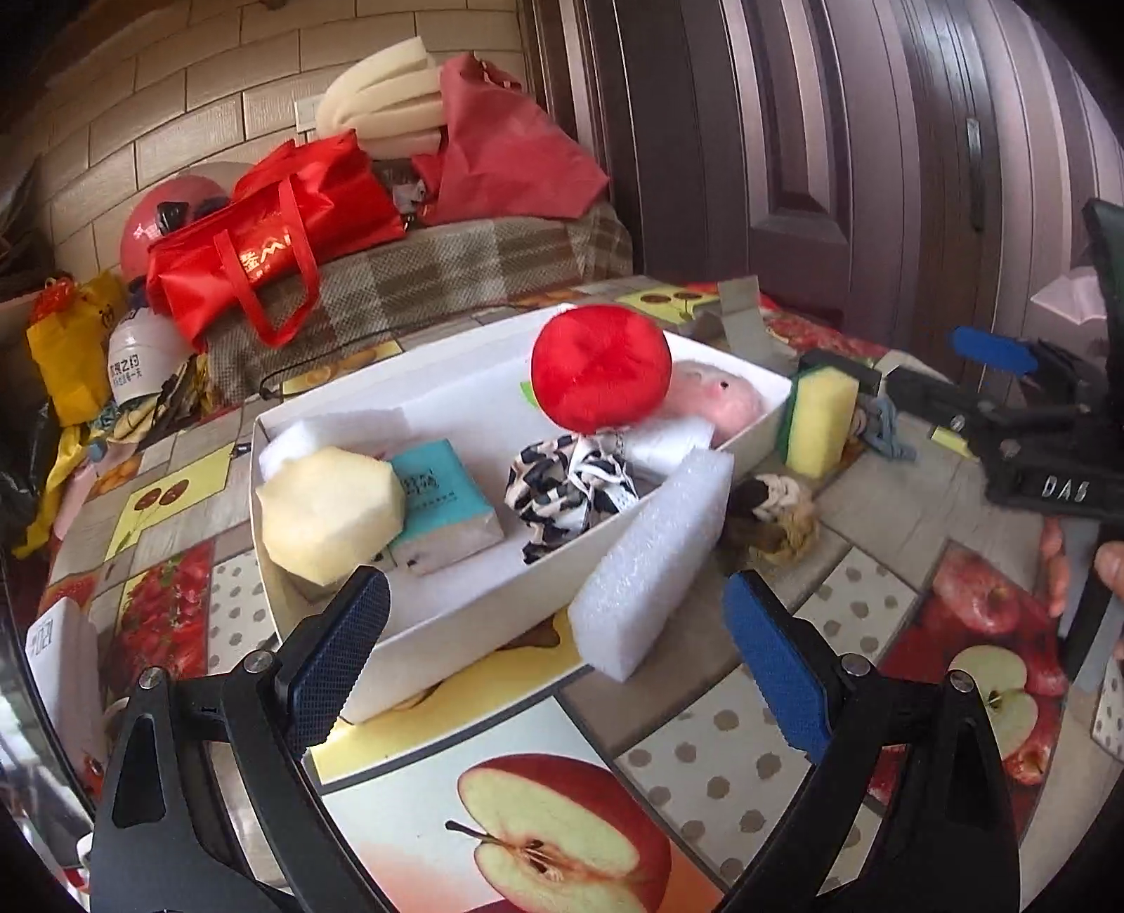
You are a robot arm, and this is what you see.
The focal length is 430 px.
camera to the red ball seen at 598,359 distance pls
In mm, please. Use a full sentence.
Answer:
Looking through the camera, the red ball seen at 598,359 is about 184 millimeters away.
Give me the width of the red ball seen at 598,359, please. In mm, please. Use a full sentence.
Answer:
The real-world width of the red ball seen at 598,359 is close to 65 millimeters.
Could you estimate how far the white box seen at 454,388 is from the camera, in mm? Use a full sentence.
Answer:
In this image, the depth of the white box seen at 454,388 is roughly 356 millimeters.
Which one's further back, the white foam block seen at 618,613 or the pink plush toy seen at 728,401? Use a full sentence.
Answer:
For the white foam block seen at 618,613 versus the pink plush toy seen at 728,401, the deeper object is the pink plush toy.
